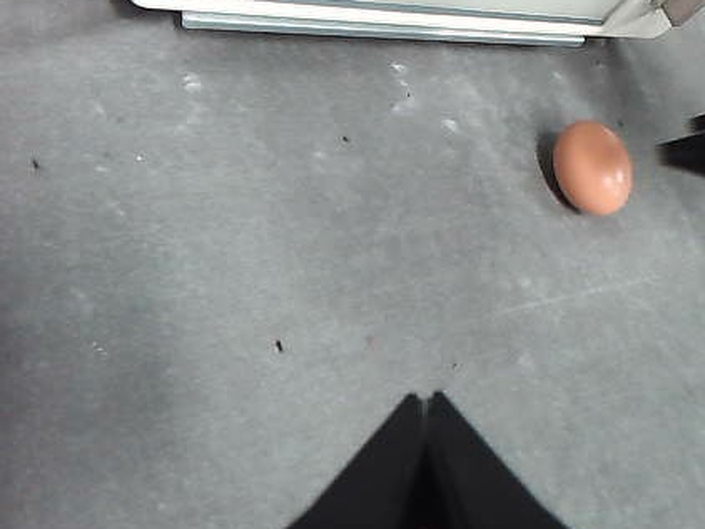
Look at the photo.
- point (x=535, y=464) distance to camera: 36 cm
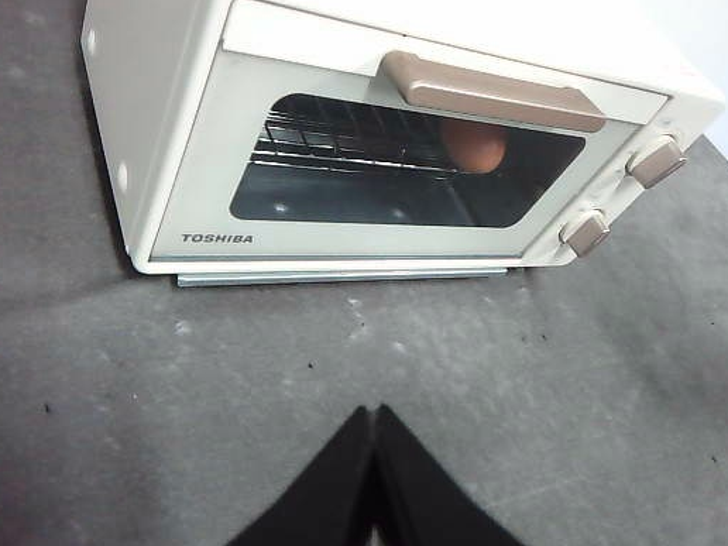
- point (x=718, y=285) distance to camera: 71 cm
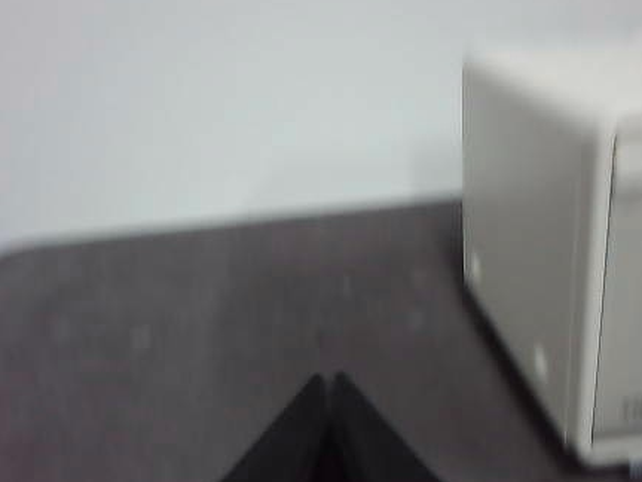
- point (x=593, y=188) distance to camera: 28 cm
